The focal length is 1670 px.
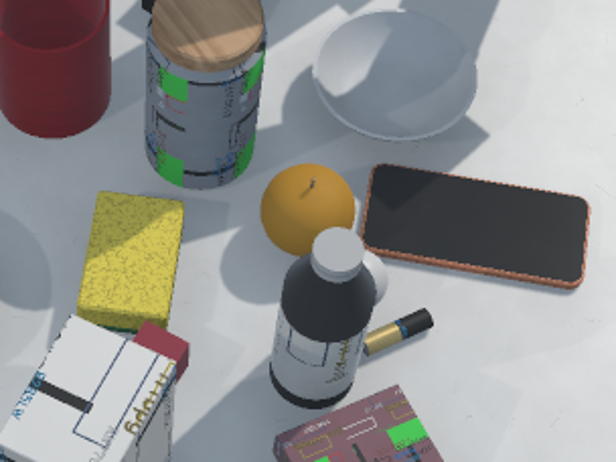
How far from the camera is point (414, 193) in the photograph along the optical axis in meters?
1.193

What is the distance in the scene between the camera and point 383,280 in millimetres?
1126

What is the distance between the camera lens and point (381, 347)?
1.126m

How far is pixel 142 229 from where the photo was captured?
3.714 feet

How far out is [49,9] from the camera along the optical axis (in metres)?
1.201

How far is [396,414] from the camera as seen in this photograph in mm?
1081

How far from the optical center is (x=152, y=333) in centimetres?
108.8

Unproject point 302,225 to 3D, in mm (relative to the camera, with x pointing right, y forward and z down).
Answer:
(-4, 1122, -3)

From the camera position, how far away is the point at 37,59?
111.9 cm

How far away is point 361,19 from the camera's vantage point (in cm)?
124.3
